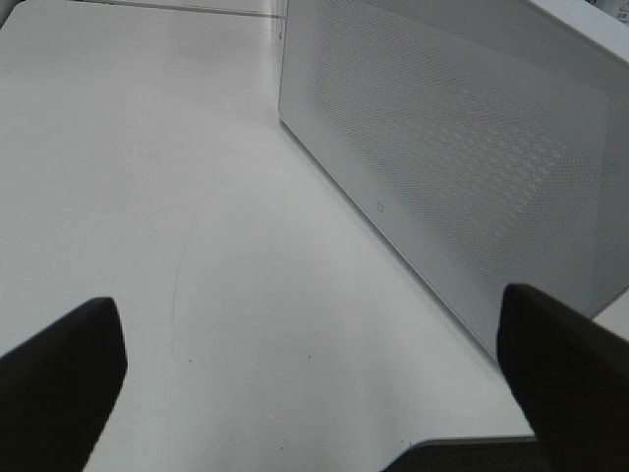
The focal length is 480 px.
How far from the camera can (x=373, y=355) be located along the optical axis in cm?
38.6

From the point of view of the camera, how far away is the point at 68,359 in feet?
0.316

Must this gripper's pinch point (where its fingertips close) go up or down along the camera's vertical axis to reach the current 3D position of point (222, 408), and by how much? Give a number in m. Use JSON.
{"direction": "down", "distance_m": 0.107}

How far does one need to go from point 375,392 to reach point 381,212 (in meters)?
0.156

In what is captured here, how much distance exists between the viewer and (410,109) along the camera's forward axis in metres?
0.353

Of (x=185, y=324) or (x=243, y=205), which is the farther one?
(x=243, y=205)

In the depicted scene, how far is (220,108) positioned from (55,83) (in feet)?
0.615

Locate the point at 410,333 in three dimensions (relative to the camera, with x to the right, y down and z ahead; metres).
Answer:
(0.080, 0.098, 0.401)

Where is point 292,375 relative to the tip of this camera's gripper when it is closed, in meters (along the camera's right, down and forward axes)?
(-0.015, 0.090, 0.248)

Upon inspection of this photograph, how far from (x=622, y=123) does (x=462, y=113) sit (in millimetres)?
99

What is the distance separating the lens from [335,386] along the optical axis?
367 millimetres

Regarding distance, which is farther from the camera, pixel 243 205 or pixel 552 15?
pixel 243 205

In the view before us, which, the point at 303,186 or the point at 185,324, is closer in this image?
the point at 185,324

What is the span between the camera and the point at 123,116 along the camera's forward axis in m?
0.530

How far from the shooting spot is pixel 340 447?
1.116 ft

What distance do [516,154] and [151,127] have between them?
0.380 metres

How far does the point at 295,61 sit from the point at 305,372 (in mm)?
283

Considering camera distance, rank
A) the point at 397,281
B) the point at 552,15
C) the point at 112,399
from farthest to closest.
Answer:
the point at 397,281 > the point at 552,15 > the point at 112,399

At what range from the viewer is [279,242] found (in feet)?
1.459

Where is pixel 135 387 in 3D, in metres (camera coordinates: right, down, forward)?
(-0.128, 0.125, 0.352)

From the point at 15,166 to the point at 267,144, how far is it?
24.5 centimetres

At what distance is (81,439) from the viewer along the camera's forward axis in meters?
0.101

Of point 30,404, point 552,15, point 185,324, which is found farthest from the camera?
point 185,324

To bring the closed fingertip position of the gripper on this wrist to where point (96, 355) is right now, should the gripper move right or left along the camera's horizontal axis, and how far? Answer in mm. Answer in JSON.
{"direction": "left", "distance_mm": 47}

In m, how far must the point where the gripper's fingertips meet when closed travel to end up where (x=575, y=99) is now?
0.203

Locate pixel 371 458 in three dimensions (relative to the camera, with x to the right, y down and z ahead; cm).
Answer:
(4.0, 16.9, 33.8)

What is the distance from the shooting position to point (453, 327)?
16.07 inches
